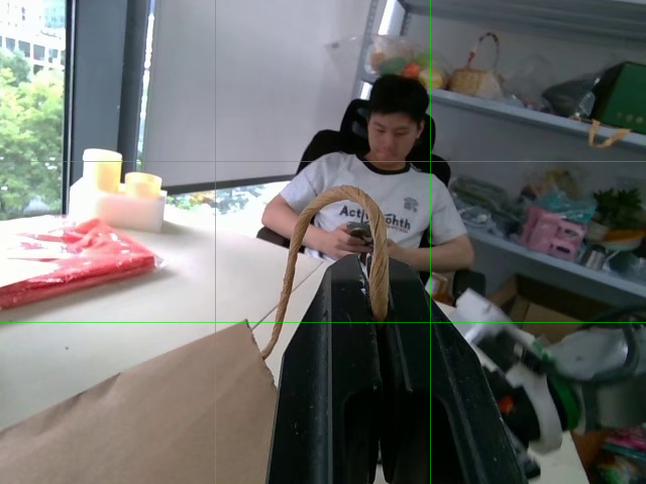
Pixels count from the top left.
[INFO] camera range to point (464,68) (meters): 1.37
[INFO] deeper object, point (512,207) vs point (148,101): point (512,207)
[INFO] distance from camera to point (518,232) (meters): 1.44
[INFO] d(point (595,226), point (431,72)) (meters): 0.77
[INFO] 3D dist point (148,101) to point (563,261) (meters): 1.34
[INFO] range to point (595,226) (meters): 1.33
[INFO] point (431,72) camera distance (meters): 1.39
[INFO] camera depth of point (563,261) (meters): 1.32
